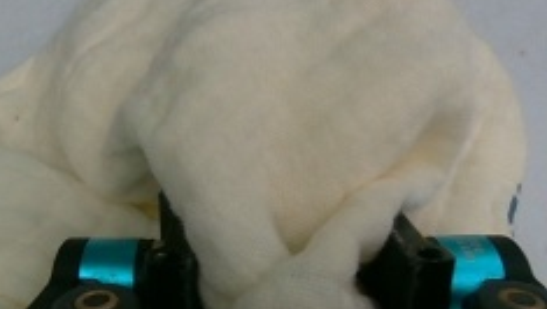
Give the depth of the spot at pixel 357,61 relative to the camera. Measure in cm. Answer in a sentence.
In camera coordinates, the spot at pixel 357,61 has a depth of 9.0 cm.
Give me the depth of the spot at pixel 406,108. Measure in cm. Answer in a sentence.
Along the camera's viewing axis, the spot at pixel 406,108 is 8.8 cm out.
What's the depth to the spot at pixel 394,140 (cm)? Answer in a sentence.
The estimated depth of the spot at pixel 394,140 from the camera is 8.8 cm.
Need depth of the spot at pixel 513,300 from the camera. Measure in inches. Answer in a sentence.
From where the picture was taken, the spot at pixel 513,300 is about 2.8 in away.
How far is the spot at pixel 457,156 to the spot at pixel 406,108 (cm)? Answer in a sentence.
From the spot at pixel 457,156 to the spot at pixel 406,108 it is 1.6 cm.
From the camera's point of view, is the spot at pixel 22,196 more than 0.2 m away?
no
